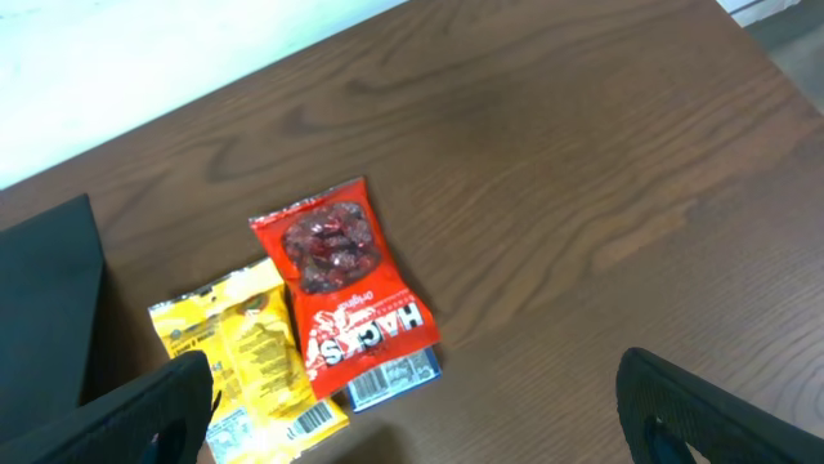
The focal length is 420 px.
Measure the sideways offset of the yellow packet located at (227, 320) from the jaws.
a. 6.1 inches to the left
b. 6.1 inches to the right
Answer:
a
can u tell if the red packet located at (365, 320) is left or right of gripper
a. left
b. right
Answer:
a
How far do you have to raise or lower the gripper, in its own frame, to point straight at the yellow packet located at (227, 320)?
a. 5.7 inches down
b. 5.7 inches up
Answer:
a
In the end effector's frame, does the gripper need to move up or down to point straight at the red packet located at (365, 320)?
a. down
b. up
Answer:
a
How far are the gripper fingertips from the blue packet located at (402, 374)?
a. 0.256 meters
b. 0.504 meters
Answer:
a
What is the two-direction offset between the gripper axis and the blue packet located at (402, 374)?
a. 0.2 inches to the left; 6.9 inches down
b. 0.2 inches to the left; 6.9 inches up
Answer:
a
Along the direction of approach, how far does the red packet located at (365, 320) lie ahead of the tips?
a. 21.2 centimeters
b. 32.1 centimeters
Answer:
a
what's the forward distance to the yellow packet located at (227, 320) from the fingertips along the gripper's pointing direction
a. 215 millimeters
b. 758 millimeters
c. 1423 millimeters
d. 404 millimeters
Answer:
a
